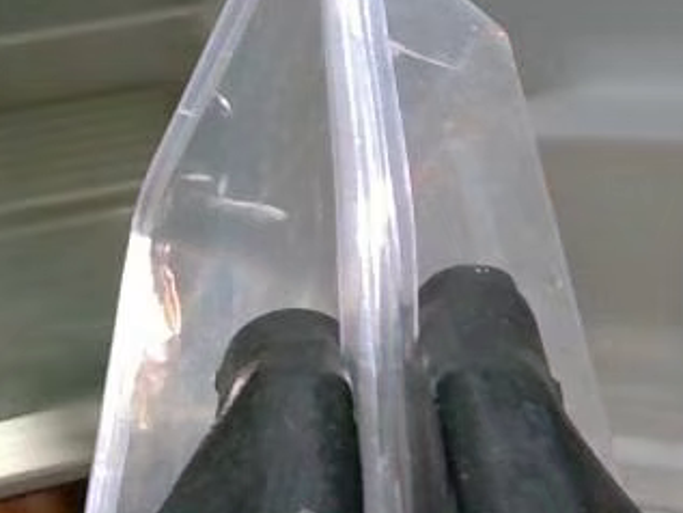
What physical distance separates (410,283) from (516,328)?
1.2 cm

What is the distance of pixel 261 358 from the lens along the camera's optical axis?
7.6 centimetres

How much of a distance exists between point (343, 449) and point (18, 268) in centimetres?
81.6

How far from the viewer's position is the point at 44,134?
89.6 centimetres

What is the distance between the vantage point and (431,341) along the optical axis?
3.20 inches

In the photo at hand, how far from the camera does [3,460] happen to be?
84.6 centimetres

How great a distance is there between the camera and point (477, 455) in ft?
0.212

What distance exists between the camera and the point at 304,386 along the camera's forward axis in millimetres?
71

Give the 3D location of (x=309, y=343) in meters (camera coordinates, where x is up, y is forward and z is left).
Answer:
(-0.008, 0.078, 0.003)

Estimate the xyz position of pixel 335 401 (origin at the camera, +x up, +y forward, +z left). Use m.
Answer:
(-0.012, 0.072, 0.001)

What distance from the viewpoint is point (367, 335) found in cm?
8.2

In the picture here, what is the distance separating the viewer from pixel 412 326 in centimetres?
8.5

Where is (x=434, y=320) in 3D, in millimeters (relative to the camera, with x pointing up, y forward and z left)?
(-6, 85, -9)

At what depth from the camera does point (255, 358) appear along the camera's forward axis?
77 millimetres
